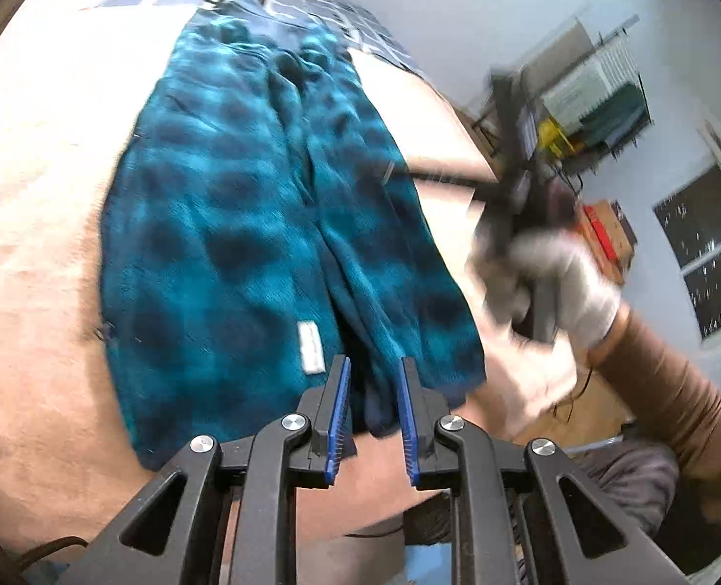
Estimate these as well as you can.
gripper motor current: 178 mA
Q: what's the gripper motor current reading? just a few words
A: 178 mA
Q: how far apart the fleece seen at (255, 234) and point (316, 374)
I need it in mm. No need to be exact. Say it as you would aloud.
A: ninety-seven millimetres
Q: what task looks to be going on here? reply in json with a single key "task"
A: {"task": "handling or folding a garment laid out on a covered surface"}
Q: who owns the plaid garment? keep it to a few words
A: can't tell from the photo
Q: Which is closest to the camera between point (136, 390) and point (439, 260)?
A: point (136, 390)
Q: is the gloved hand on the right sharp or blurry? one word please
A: blurry
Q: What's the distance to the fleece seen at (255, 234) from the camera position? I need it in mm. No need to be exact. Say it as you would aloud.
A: one hundred eighty-seven millimetres
